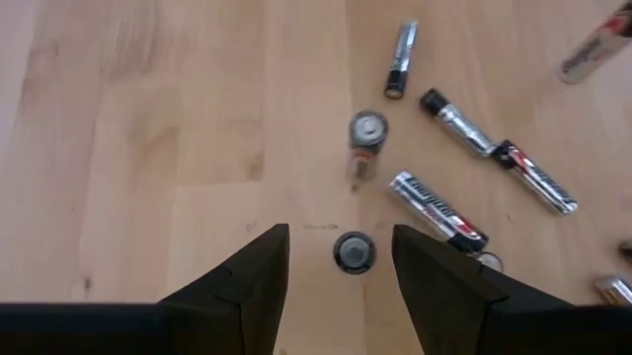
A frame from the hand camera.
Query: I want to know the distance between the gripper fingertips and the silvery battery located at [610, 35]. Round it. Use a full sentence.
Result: From the end effector fingertips to the silvery battery located at [610, 35] it is 6 inches.
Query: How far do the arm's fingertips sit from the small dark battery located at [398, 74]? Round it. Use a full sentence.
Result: The small dark battery located at [398, 74] lies roughly 4 inches from the fingertips.
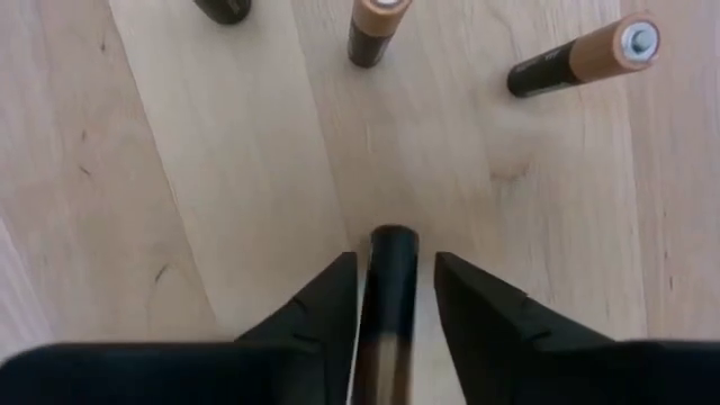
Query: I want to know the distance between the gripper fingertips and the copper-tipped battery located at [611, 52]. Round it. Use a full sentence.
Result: From the end effector fingertips to the copper-tipped battery located at [611, 52] it is 3 inches.
